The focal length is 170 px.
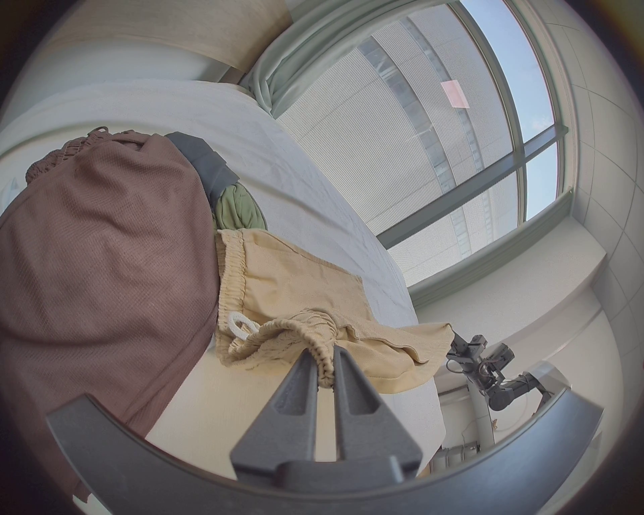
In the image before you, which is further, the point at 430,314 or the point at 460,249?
the point at 430,314

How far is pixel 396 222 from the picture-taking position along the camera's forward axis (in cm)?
151.6

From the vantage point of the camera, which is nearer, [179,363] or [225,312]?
[179,363]

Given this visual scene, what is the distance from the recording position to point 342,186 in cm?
127.7

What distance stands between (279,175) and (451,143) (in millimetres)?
1391

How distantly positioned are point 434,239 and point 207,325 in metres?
1.82

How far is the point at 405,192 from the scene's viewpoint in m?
1.31

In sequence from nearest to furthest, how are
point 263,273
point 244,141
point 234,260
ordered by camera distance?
point 234,260, point 263,273, point 244,141

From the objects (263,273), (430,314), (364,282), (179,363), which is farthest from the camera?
(430,314)

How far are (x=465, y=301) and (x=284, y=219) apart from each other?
2.26 m

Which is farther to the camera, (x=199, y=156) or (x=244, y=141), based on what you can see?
(x=244, y=141)

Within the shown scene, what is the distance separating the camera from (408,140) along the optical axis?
1.02 metres

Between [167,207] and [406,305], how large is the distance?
124.9cm

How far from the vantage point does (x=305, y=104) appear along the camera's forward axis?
85.9 cm

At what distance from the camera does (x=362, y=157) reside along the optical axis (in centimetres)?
112.2

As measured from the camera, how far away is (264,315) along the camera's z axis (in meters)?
0.19

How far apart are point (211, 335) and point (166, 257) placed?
9.2cm

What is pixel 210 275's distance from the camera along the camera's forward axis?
0.18 m

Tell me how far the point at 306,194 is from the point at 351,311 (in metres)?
0.42

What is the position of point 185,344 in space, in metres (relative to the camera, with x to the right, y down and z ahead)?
(-0.125, 0.080, 0.124)

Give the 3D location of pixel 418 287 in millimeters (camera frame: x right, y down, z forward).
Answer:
(1069, 326, 1752)

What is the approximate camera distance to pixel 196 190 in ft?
0.61

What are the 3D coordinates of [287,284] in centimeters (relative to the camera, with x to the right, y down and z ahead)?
(-5.4, 4.3, 27.8)
